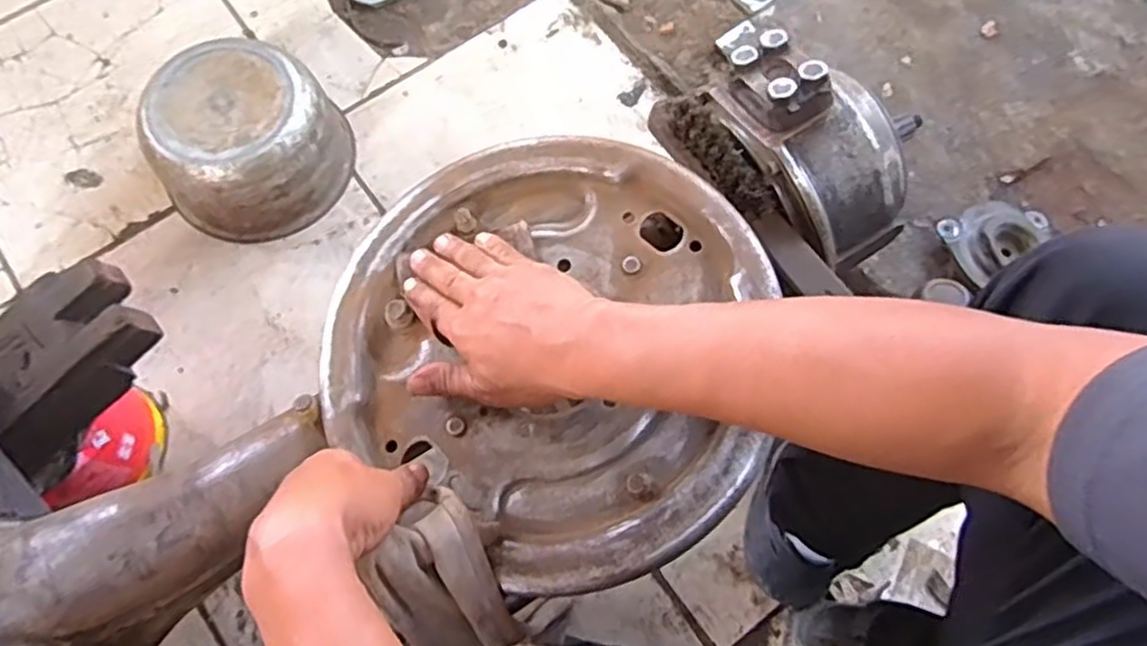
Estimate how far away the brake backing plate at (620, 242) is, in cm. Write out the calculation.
Opposite edges: (332, 296), (779, 293)
Real size ≈ 29.3 cm
Size in the image = √((779 - 332)² + (296 - 293)²) = 447 px
Focal length ≈ 720 px
Distance = focal length × real size / size in the image = 720 × 29.3 / 447 = 47.2 cm
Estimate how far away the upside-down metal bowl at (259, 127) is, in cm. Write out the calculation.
Opposite edges: (138, 139), (356, 141)
Real size ≈ 26.3 cm
Size in the image = √((356 - 138)² + (141 - 139)²) = 218 px
Distance = focal length × real size / size in the image = 720 × 26.3 / 218 = 86.9 cm
